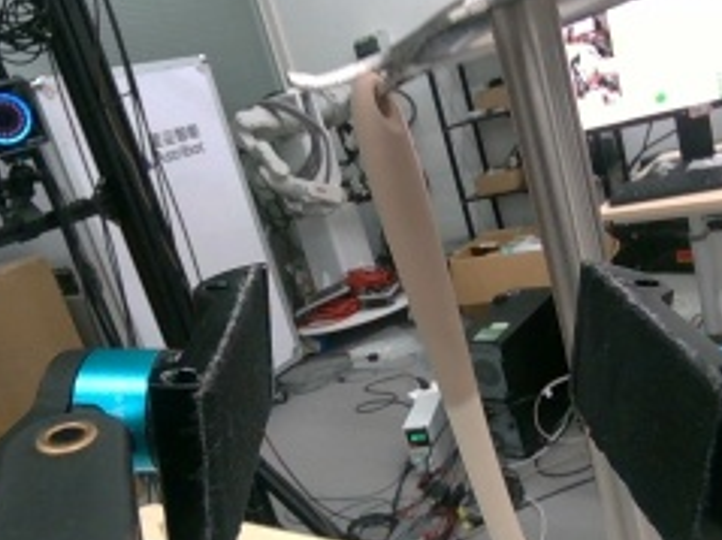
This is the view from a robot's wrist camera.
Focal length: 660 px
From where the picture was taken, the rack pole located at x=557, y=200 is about 0.185 m away.
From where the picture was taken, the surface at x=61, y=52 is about 1.408 m away.
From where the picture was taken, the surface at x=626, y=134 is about 2.636 m away.
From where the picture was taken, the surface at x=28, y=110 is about 1.235 m away.
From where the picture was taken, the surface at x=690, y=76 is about 1.515 m away.
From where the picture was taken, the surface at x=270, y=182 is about 2.837 m away.
